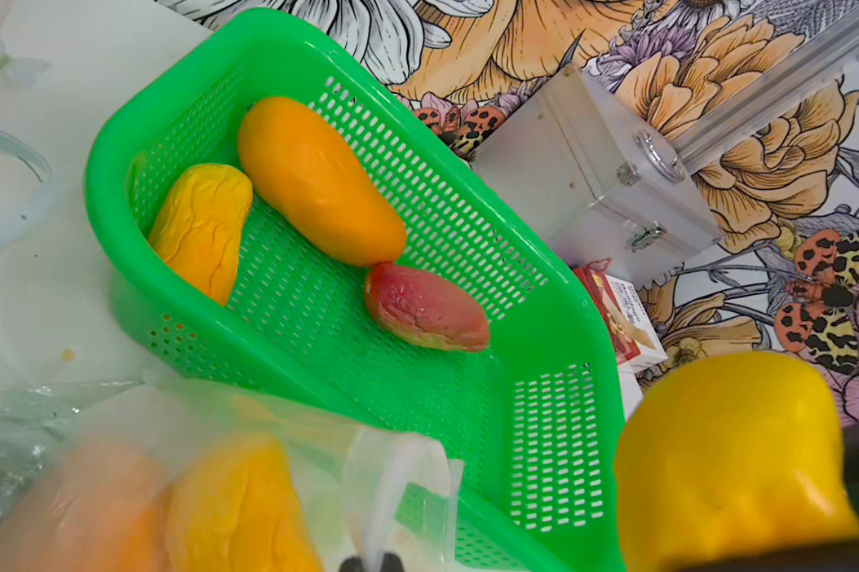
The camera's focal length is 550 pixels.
### Do you know how wide the mango at pixel (303,168) is (millimetres)? Answer in a sentence.
I'd estimate 69 mm.

### How far away from the viewer does the green basket sit (millimetres)? Answer in a sentence.
That's 475 mm.

### How long is the mango at pixel (303,168) in actual size (millimetres)? Tell me briefly.
Around 147 mm long.

